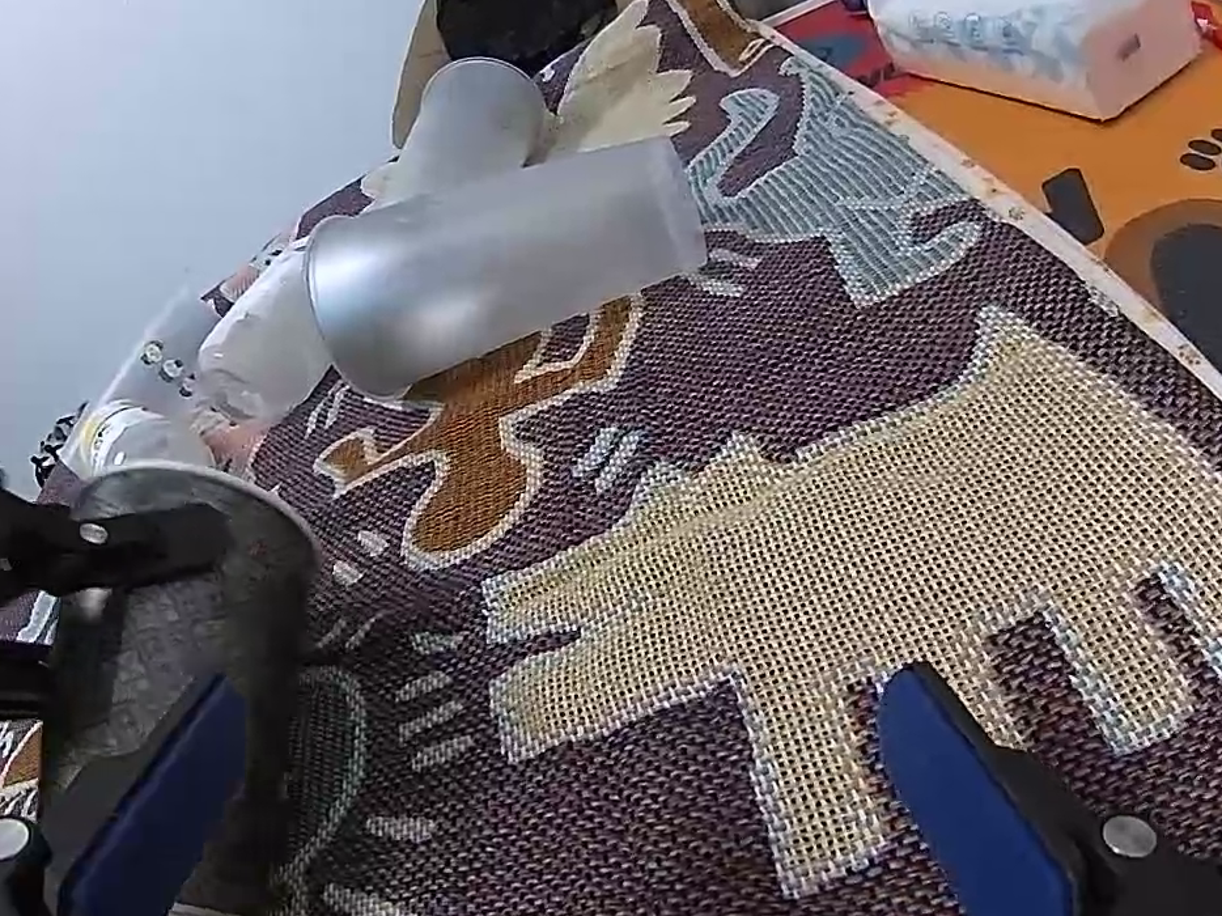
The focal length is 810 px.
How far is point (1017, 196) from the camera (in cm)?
23.6
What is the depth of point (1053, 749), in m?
0.121
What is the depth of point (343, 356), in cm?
32.1
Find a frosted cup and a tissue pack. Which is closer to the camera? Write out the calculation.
Frosted cup: pixel (419, 285), depth ≈ 31.1 cm
Tissue pack: pixel (1015, 1), depth ≈ 24.6 cm
Comparison: 24.6 < 31.1
Closer: tissue pack
